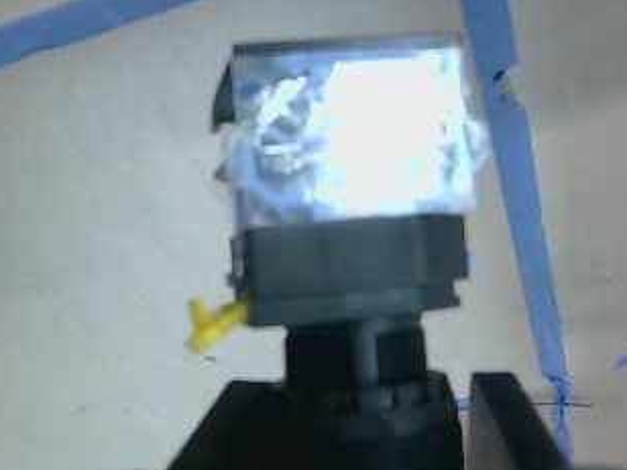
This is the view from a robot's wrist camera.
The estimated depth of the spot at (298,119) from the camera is 13 cm.
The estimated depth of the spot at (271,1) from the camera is 19 cm.
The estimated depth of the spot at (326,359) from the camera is 14 cm.
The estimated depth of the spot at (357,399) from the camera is 13 cm.
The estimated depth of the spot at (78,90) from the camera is 20 cm.
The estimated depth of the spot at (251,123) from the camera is 13 cm.
